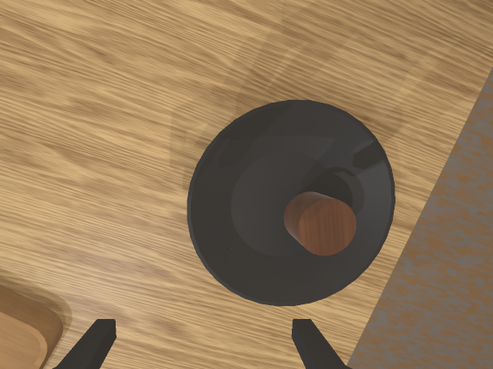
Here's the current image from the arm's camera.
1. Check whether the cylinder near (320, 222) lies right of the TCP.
Yes
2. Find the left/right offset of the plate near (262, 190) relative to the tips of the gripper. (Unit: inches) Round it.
2 inches right
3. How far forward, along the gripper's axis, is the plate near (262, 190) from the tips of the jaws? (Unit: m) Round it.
0.11 meters
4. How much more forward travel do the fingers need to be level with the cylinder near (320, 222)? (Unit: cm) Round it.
8 centimeters
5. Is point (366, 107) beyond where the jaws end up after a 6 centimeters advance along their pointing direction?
Yes
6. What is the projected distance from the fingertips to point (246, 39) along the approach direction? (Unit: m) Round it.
0.11 meters
